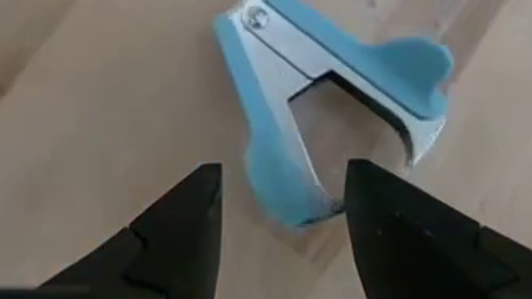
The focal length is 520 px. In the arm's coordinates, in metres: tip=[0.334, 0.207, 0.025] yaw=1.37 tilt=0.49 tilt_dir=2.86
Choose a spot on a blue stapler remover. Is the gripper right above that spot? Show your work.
Blue stapler remover: at (278, 163)
Where the gripper would land: (282, 182)
Gap right in the image ≈ 0.000 m
Gap up in the image ≈ 0.004 m
Image right, in the arm's axes = (cos(yaw), sin(yaw)) = (cos(1.37), sin(1.37)) = (0.199, 0.980)
Image up, in the arm's axes = (-sin(yaw), cos(yaw)) = (-0.980, 0.199)
Move = gap right × image right + gap up × image up = 0.000 × (0.199, 0.980) + 0.004 × (-0.980, 0.199) = (-0.004, 0.001) m
New position = tip + move = (0.334, 0.207) + (-0.004, 0.001) = (0.330, 0.208) m
Distance to move = √((-0.004)² + 0.001²) = 0.004 m
Lined up (within 0.02 m)? 0.004 < 0.02, so yes
